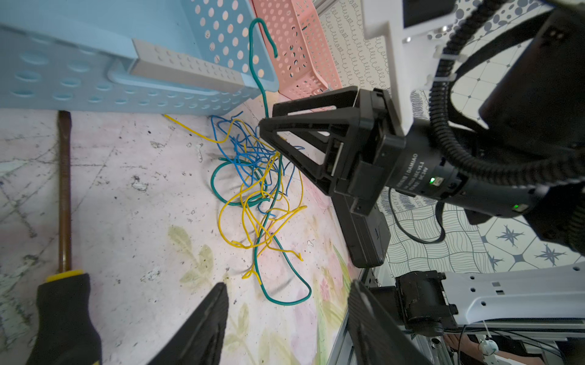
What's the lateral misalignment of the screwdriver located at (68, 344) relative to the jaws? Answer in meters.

0.102 meters left

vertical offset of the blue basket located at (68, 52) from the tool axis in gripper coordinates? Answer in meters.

0.093 meters up

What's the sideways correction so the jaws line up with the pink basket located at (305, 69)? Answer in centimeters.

3.1 centimeters right

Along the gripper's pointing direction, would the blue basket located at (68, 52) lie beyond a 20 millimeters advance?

Yes

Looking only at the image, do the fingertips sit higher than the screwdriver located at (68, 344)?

Yes

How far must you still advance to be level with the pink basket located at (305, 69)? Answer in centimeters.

35.1 centimeters

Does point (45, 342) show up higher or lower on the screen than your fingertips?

Lower

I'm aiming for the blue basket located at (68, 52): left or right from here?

Left

